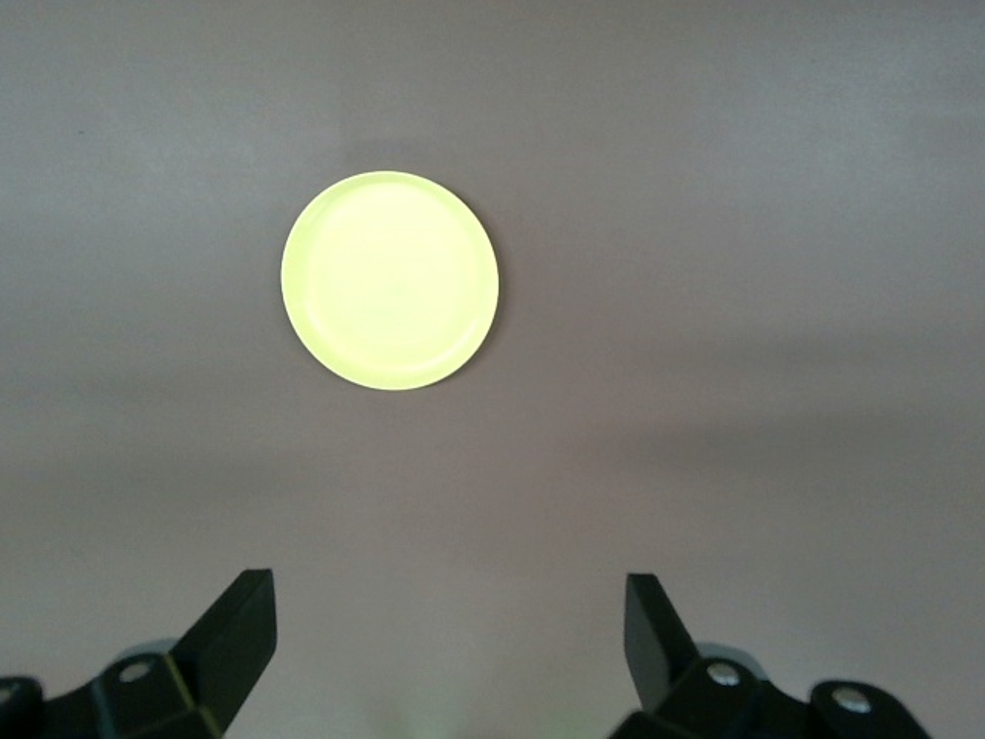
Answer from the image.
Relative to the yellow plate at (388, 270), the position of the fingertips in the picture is lower.
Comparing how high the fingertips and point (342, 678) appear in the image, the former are higher.
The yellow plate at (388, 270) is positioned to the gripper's left.
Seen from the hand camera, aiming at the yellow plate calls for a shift up.
